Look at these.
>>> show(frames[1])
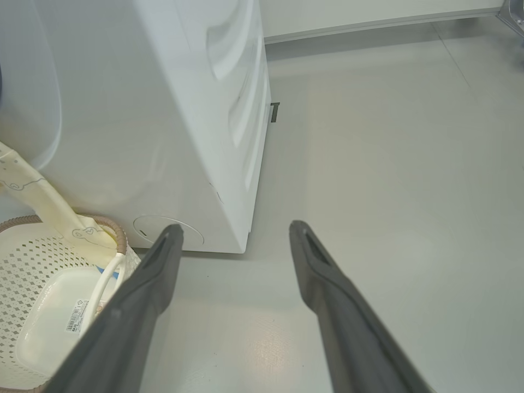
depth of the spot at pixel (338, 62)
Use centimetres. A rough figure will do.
73

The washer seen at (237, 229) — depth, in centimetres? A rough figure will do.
37

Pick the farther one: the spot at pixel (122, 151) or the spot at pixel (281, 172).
spot at pixel (281, 172)

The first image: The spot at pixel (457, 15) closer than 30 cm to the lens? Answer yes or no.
No

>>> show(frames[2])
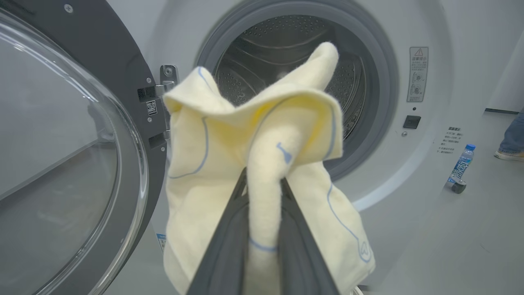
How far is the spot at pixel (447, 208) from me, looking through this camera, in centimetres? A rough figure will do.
81

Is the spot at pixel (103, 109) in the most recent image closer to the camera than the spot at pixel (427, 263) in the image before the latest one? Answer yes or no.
Yes

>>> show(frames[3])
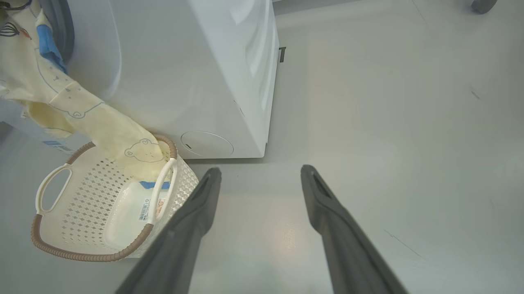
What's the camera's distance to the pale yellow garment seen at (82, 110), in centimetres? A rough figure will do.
29

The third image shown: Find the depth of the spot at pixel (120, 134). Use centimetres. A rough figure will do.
34

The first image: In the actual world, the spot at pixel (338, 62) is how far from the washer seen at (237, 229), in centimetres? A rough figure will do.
60

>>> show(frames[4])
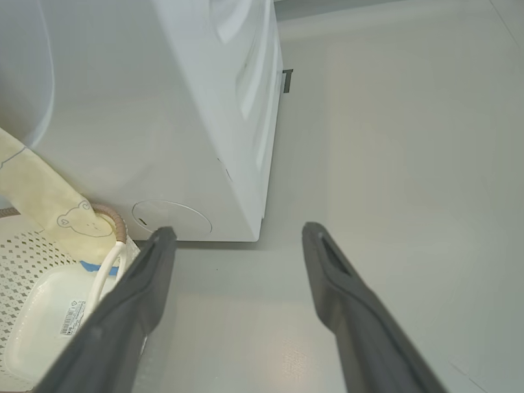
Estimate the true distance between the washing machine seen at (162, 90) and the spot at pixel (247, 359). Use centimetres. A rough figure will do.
32

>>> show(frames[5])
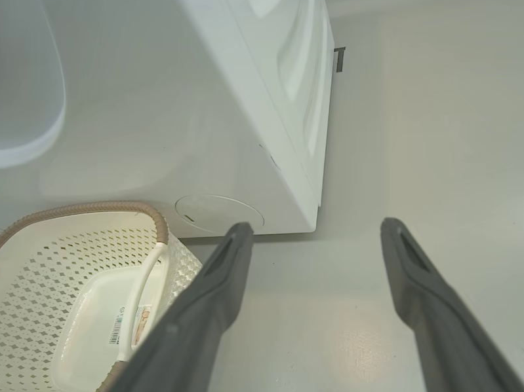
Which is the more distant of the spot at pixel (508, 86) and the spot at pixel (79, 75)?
spot at pixel (508, 86)

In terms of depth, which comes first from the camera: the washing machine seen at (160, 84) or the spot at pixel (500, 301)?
washing machine seen at (160, 84)

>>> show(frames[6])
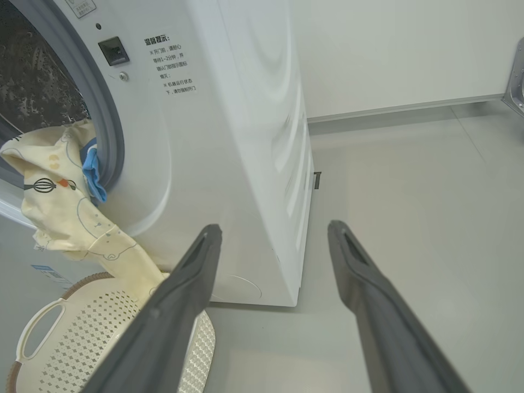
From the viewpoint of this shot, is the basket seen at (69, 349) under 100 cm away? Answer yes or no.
Yes

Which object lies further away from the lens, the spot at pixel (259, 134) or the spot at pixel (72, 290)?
spot at pixel (72, 290)

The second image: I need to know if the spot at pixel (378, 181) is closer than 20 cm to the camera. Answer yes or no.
No

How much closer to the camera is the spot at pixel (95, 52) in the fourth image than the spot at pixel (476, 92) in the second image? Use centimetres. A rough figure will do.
7

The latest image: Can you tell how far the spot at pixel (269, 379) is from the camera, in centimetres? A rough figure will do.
43

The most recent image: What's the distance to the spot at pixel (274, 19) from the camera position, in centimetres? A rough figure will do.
39

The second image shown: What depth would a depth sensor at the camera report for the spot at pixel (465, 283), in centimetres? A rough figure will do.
54

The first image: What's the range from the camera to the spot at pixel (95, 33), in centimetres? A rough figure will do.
16

